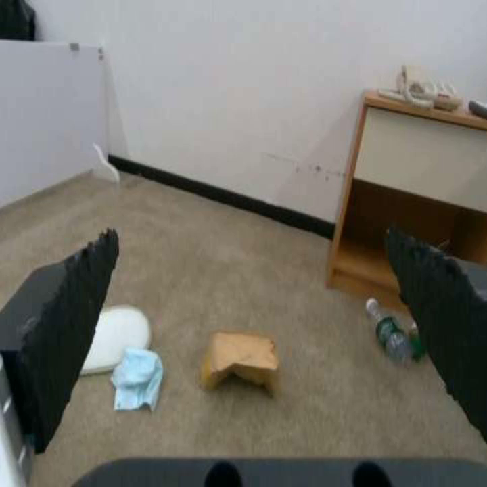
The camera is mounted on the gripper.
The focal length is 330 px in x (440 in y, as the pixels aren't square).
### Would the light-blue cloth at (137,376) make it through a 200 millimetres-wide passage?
yes

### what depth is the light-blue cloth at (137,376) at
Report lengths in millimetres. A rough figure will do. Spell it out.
six hundred forty-one millimetres

